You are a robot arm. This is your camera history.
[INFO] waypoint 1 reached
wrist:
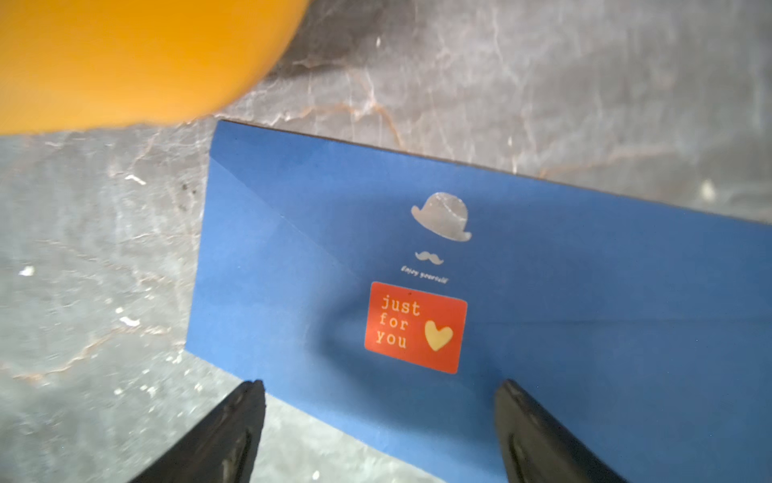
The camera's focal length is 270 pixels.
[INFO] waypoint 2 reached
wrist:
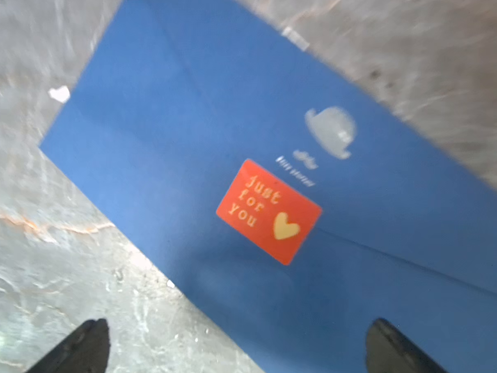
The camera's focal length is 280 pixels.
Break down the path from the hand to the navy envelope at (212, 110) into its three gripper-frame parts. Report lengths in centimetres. 1.2 left, then 5.7 up, then 6.1 forward
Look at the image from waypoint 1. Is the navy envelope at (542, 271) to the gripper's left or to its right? right
